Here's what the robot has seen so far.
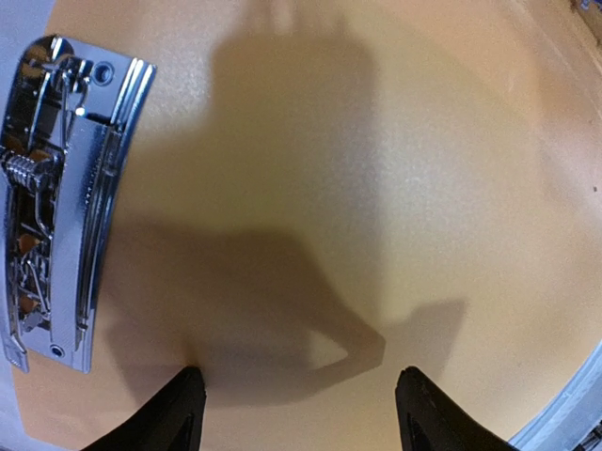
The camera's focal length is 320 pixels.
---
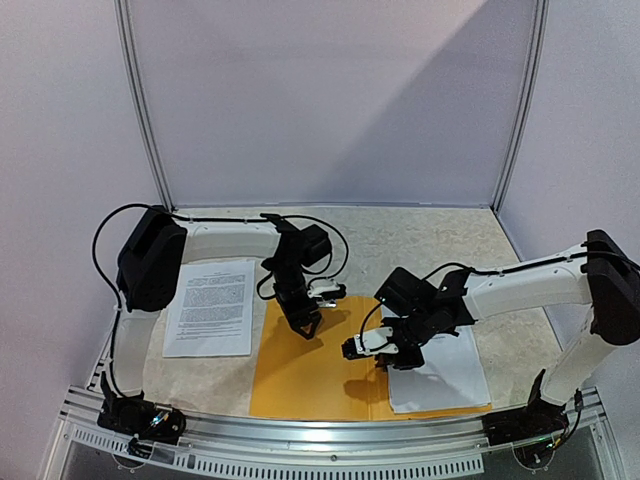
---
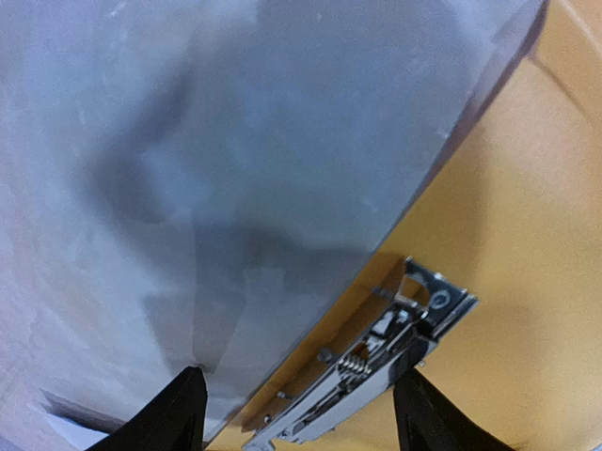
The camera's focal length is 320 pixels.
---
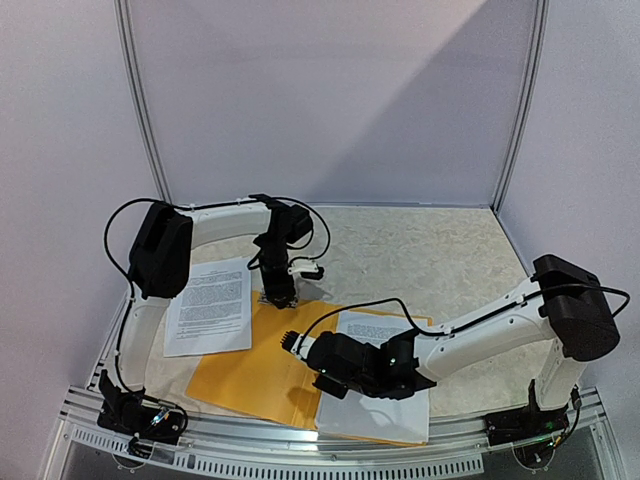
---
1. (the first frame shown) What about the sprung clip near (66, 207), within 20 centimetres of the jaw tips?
Yep.
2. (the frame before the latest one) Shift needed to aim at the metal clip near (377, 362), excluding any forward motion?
The move is 2.1 centimetres right and 2.0 centimetres up.
